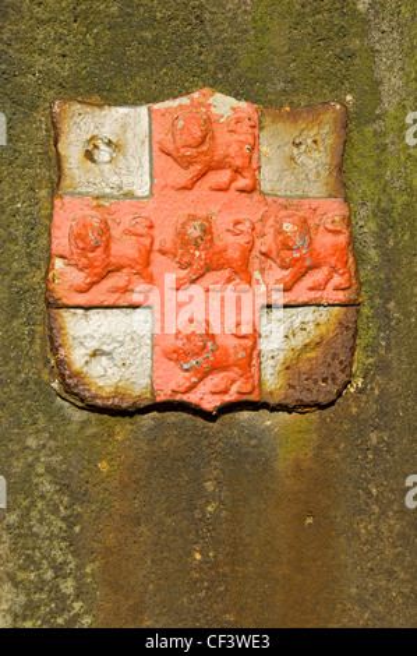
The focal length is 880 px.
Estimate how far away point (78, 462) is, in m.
0.860
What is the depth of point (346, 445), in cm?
89.1
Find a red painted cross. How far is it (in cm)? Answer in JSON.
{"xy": [201, 249], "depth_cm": 82.8}
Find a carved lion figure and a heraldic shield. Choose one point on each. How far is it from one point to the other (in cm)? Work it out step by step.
Carved lion figure: at (214, 148), depth ≈ 83.2 cm
Heraldic shield: at (200, 256), depth ≈ 83.0 cm
Gap across the image ≈ 10.3 cm
Depth gap = 83.2 - 83.0 = 0.2 cm
Distance = √(gap across the image² + depth gap²) = √(10.3² + 0.2²) = 10.3 cm
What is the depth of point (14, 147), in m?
0.825
